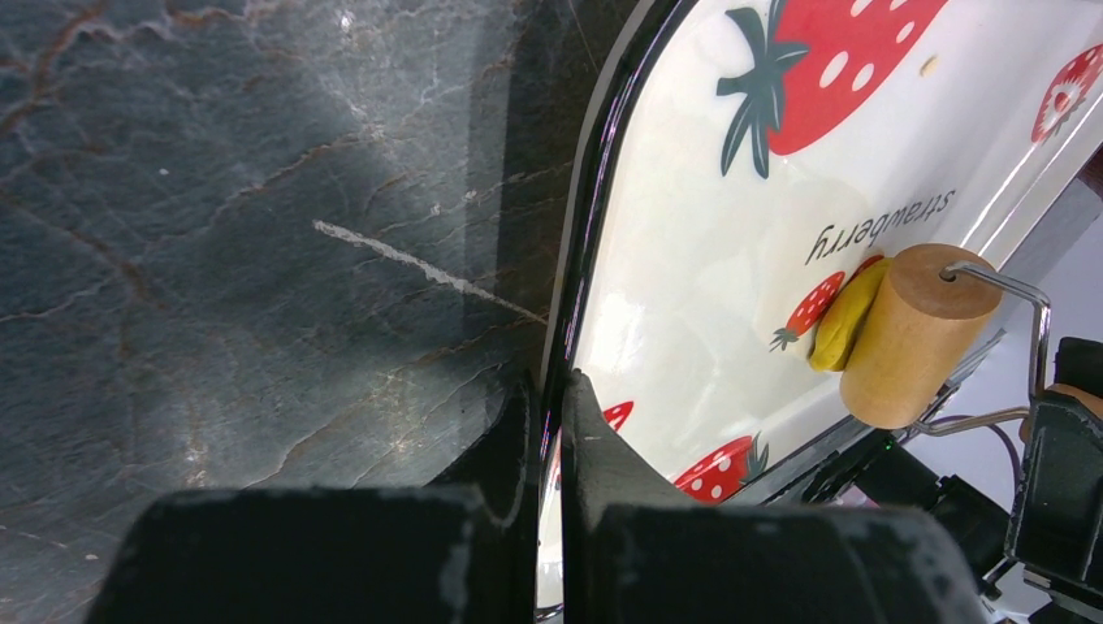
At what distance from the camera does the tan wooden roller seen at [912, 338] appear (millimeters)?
230 mm.

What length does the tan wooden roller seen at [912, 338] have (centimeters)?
8.9 cm.

